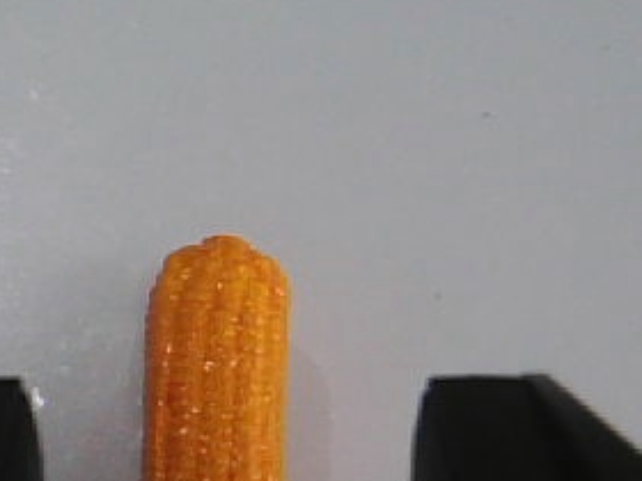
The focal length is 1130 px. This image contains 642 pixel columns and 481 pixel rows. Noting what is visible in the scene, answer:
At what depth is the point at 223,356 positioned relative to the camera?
34.2 centimetres

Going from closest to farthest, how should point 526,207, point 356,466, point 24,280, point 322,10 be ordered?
1. point 356,466
2. point 24,280
3. point 526,207
4. point 322,10

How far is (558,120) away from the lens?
45.2 centimetres

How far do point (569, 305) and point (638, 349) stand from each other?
0.026m

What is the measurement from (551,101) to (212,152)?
0.136 m

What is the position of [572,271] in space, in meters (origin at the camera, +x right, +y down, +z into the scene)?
(0.088, 0.010, 0.417)

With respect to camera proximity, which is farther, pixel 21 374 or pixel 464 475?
pixel 21 374

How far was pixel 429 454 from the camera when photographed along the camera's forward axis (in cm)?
11.2

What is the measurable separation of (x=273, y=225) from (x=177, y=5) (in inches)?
4.63

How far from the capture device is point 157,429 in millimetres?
336

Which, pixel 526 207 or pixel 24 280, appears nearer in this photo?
pixel 24 280

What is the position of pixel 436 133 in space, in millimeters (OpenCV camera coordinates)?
(45, -42, 445)

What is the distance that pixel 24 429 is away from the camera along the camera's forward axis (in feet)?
0.348

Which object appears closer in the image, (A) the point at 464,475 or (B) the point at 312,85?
(A) the point at 464,475

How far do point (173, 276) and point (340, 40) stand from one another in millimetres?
155

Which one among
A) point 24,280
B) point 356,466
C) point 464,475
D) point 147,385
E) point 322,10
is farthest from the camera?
point 322,10

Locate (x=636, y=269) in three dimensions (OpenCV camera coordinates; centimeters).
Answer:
(11.1, 0.9, 41.9)

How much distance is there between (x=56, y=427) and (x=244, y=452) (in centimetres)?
7.7

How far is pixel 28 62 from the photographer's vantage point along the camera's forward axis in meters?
0.452

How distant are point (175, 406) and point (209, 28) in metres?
0.190

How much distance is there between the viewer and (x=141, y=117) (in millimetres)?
441

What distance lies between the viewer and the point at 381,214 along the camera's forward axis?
0.424 meters

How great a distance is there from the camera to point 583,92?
0.460m
